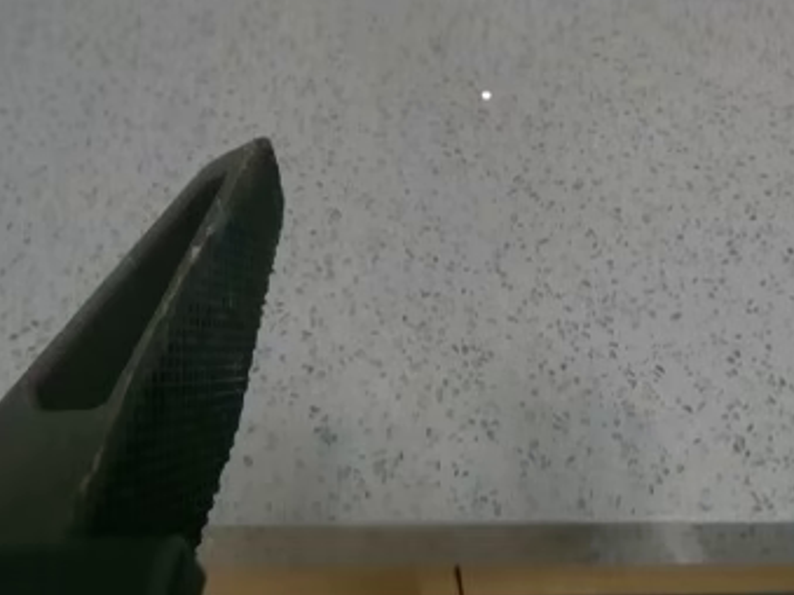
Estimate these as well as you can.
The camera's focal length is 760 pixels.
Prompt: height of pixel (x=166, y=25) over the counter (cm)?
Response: 0.0

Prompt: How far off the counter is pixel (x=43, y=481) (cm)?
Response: 20.1

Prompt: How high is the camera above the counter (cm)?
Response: 26.4

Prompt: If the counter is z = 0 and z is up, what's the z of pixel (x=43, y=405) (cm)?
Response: 19.8

